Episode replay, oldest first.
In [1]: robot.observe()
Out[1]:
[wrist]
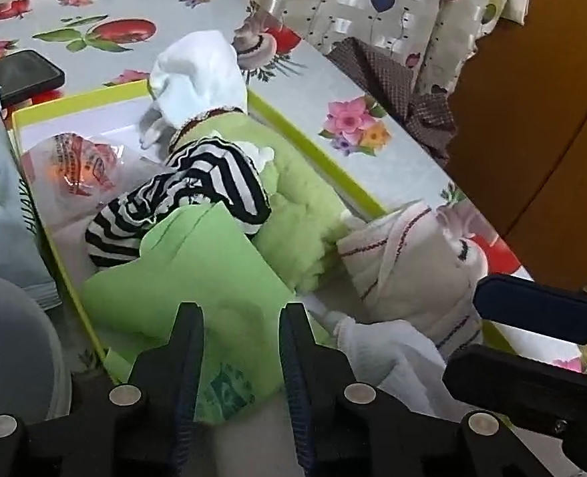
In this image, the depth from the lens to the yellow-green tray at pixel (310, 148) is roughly 23.9 cm.
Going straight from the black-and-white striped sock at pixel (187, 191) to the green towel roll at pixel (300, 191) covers 5.6 cm.
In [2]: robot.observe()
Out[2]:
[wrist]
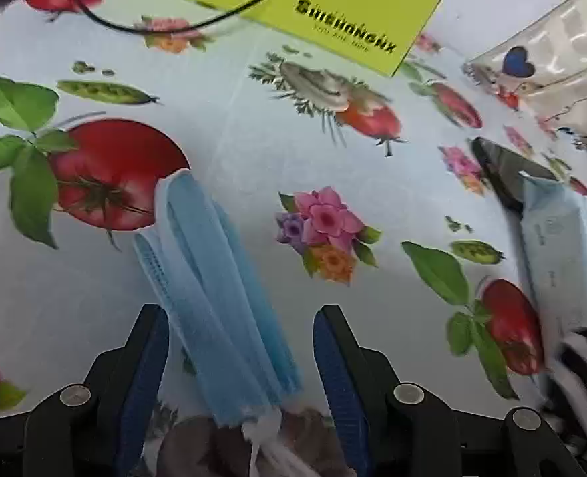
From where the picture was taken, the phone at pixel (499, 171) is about 31.4 cm away.
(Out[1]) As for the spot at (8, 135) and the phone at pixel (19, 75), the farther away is the phone at pixel (19, 75).
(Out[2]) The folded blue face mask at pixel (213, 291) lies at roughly 11.8 cm from the camera.
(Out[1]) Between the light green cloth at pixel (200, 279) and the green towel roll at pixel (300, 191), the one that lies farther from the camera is the green towel roll.
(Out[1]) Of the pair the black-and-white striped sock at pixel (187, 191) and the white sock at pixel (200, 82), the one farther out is the white sock.
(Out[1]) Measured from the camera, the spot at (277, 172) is 21.1 cm away.
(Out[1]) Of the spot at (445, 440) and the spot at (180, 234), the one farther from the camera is the spot at (180, 234).
